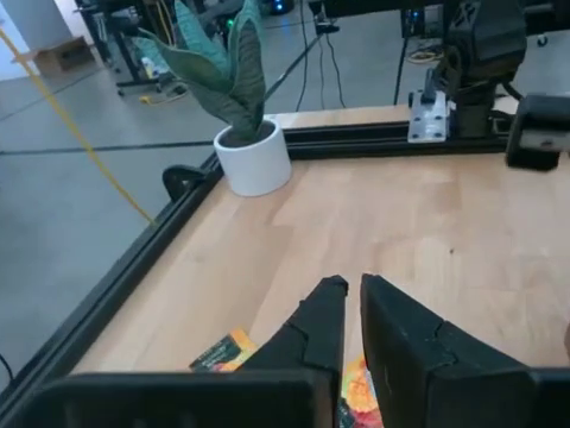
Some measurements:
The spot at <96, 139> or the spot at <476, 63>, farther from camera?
the spot at <96, 139>
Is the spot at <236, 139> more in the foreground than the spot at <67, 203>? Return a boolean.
true
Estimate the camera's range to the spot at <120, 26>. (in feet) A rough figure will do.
13 feet
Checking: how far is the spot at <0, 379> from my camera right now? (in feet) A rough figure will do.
5 feet
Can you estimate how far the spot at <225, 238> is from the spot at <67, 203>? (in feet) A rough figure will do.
8 feet
